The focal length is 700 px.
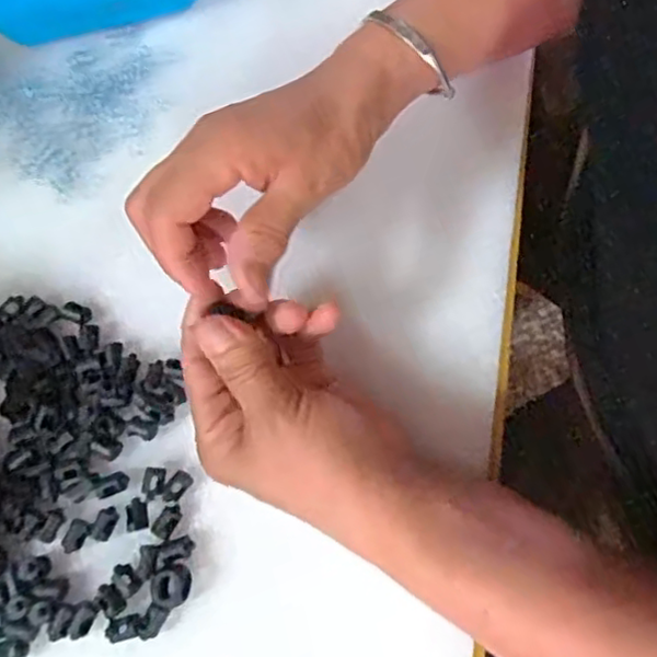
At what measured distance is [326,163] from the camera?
301 millimetres

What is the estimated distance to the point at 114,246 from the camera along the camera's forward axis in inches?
15.93

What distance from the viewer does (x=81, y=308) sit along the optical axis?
1.288 ft

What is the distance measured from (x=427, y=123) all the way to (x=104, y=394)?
0.724ft

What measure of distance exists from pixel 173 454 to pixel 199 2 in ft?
0.903

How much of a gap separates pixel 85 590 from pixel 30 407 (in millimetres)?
90

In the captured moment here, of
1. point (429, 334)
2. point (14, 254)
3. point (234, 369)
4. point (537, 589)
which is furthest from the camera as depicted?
point (14, 254)

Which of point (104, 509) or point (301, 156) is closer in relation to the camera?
point (301, 156)

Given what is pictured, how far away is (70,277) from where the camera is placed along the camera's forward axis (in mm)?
406

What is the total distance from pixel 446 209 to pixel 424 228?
0.016 metres

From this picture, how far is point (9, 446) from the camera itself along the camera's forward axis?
0.381m

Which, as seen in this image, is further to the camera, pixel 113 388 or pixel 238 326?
pixel 113 388

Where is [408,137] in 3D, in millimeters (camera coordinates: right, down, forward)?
(46, -109, 381)

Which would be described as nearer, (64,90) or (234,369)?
(234,369)

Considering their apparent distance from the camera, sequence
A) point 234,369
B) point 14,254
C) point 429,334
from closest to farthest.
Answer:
point 234,369 < point 429,334 < point 14,254

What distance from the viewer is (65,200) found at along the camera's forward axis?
41.6 centimetres

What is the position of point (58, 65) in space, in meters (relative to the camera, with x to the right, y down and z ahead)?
(-0.166, -0.164, 0.431)

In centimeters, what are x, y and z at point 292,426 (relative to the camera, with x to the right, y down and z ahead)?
(-1.3, 3.8, 30.1)

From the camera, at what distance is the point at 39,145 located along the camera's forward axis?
42.2cm

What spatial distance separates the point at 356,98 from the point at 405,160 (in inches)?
3.42

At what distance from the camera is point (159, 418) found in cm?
37.5

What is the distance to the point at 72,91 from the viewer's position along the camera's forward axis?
1.391 ft

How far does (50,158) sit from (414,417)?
25.9cm
